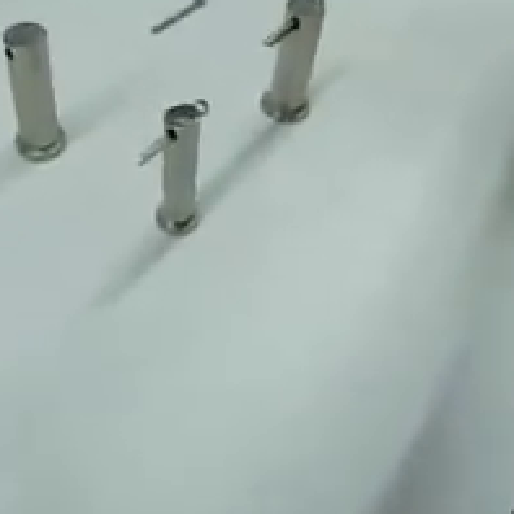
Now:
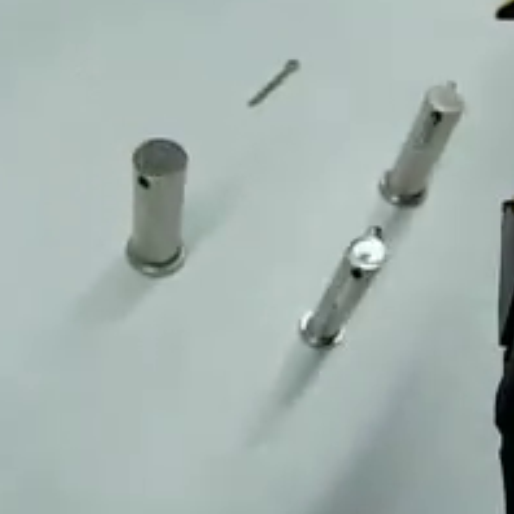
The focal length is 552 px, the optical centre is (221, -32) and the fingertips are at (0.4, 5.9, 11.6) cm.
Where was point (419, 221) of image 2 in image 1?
[297, 134]
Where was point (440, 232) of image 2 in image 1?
[316, 143]
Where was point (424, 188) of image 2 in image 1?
[304, 103]
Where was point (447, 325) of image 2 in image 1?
[311, 227]
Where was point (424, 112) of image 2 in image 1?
[285, 22]
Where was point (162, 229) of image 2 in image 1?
[35, 109]
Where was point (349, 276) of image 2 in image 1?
[166, 140]
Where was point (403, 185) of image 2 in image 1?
[283, 100]
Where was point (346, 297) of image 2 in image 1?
[175, 169]
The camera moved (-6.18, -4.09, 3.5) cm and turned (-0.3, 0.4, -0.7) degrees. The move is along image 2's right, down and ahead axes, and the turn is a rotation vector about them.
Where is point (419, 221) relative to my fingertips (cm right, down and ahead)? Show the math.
Same point in image 1: (297, 134)
Lens distortion: too large to triangulate
Estimated depth ≈ 24.2 cm
Right of the camera ≈ 9.9 cm
Down from the camera ≈ 12.6 cm
Offset = (right, down, depth) - fingertips = (9.9, 12.6, 24.2) - (0.4, 5.9, 11.6) = (9.5, 6.7, 12.6) cm
Would closing now pinch that exact spot? no
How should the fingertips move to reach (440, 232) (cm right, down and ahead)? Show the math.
Same point in image 1: (316, 143)
Lens distortion: too large to triangulate
Estimated depth ≈ 23.5 cm
Right of the camera ≈ 10.8 cm
Down from the camera ≈ 13.0 cm
Offset = (right, down, depth) - fingertips = (10.8, 13.0, 23.5) - (0.4, 5.9, 11.6) = (10.4, 7.1, 11.9) cm
Would closing now pinch that exact spot? no
